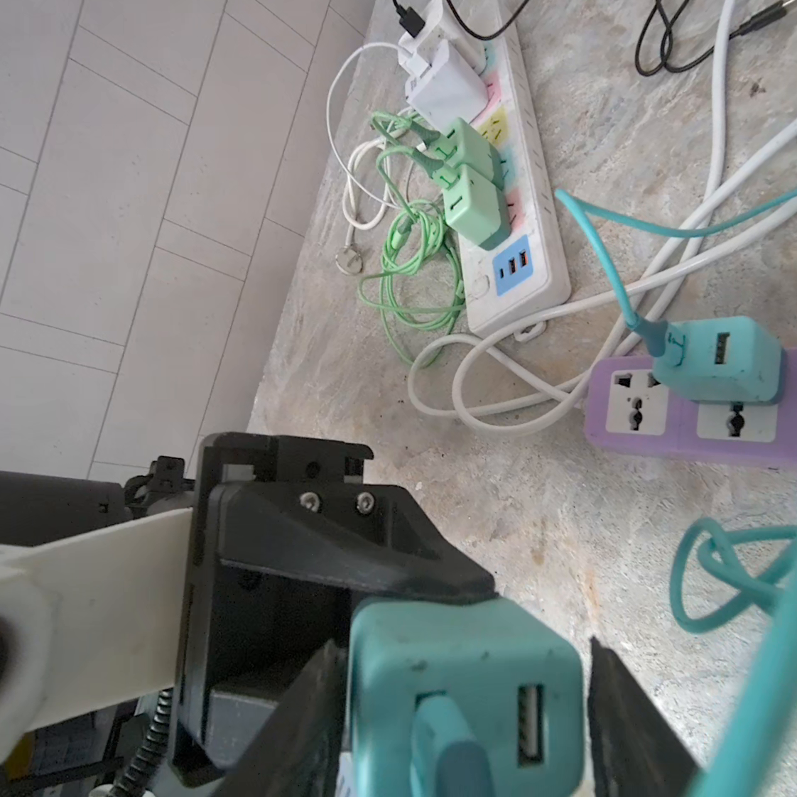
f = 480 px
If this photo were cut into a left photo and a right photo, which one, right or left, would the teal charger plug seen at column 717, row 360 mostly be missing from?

Left.

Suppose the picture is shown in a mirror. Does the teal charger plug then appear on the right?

No.

